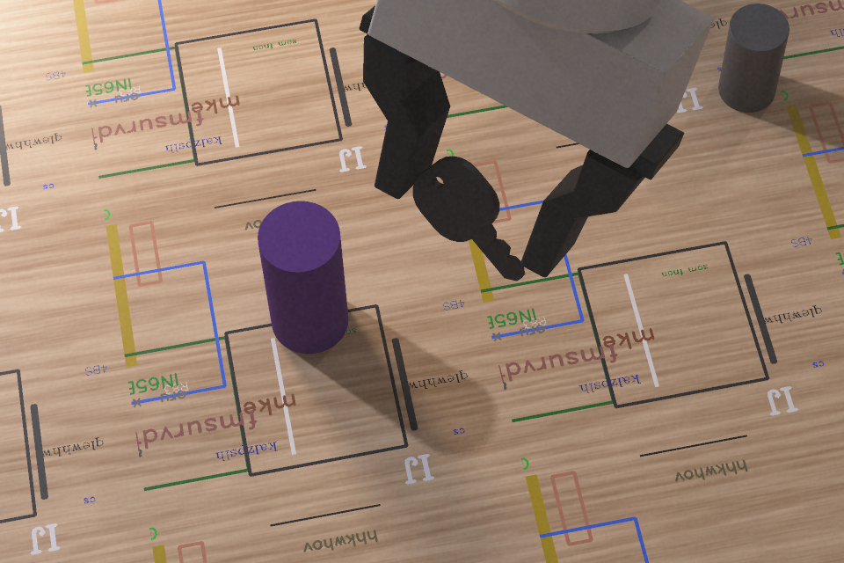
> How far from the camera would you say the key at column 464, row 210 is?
26.5 in
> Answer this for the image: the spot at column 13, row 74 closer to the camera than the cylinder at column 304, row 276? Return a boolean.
false
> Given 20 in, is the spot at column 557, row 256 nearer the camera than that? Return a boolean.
false
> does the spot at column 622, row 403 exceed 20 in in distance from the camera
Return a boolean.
true
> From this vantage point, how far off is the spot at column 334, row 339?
40.1 in
